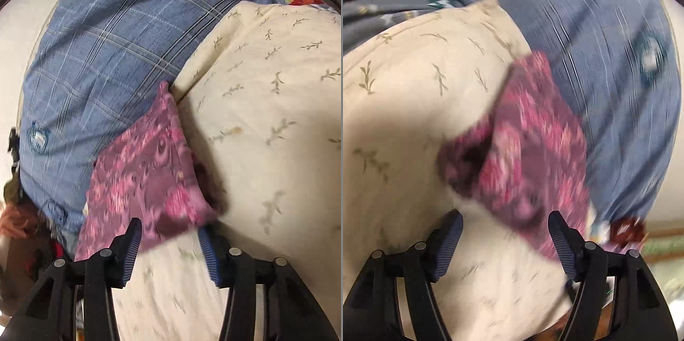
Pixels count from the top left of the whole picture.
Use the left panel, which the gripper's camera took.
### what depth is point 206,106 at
15.9 centimeters

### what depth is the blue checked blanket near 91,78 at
27.1 centimeters

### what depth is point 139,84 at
27.3 centimeters

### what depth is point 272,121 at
9.2 centimeters

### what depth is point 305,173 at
6.6 centimeters

